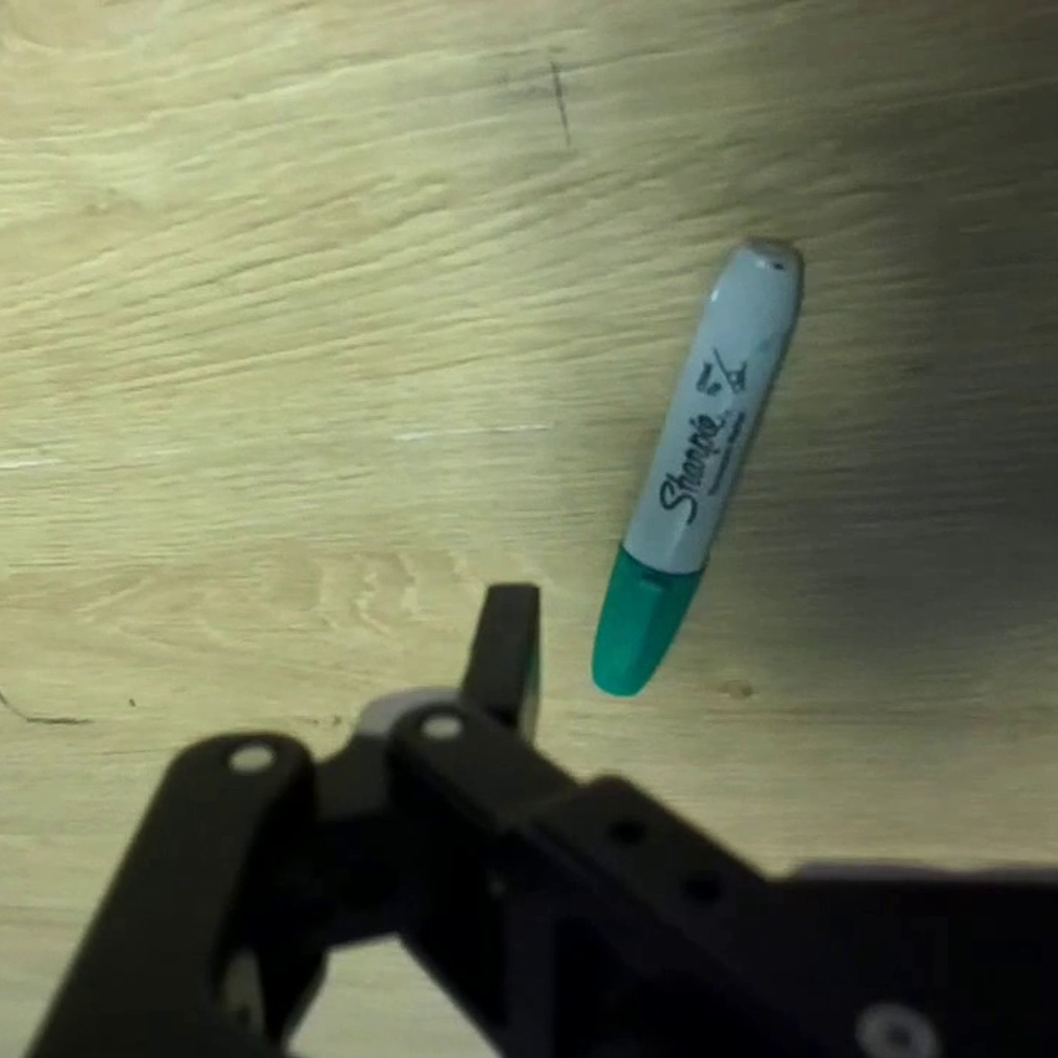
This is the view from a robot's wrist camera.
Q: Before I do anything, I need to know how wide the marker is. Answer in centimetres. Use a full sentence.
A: Width-wise, the marker comes in at 2.0 cm.
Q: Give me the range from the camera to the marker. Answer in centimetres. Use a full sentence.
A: The marker lies at roughly 23.5 cm from the camera.
